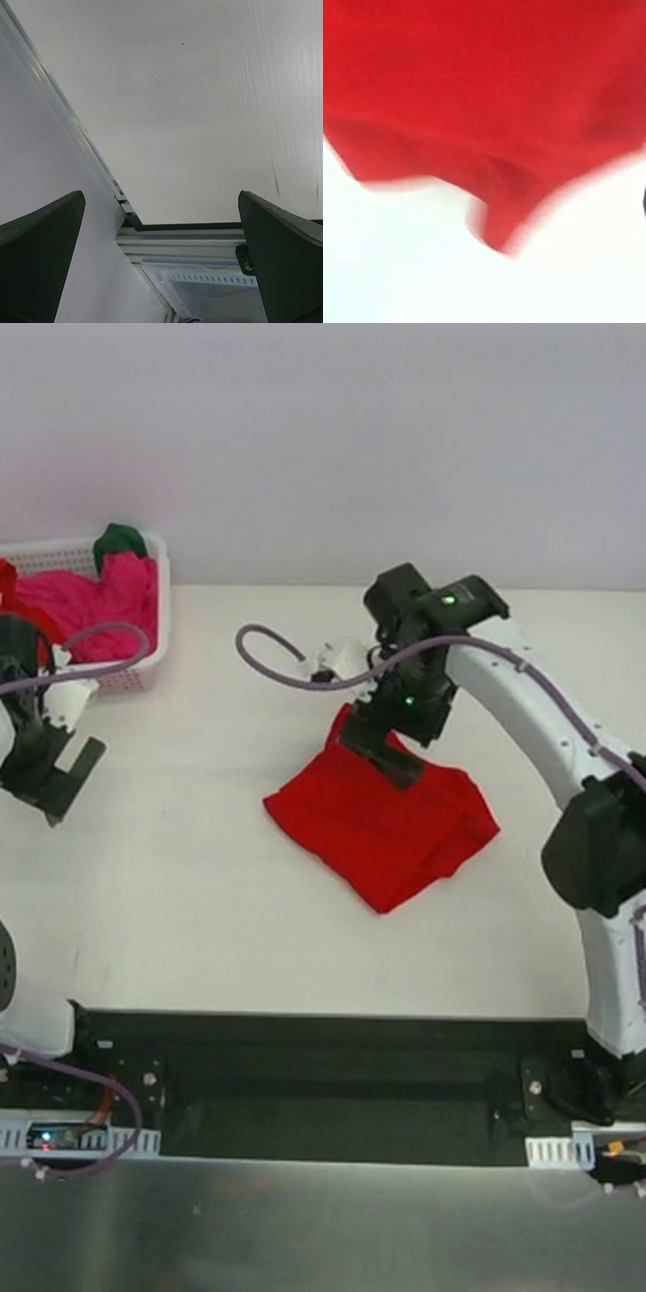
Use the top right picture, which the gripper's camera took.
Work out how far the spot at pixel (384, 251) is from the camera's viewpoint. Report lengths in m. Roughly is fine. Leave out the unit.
0.36
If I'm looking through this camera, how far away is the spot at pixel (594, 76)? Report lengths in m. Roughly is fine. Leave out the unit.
0.26
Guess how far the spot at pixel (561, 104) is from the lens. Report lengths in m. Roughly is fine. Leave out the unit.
0.27
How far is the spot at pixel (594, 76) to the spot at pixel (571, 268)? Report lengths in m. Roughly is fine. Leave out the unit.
0.15
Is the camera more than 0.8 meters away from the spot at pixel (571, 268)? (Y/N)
N
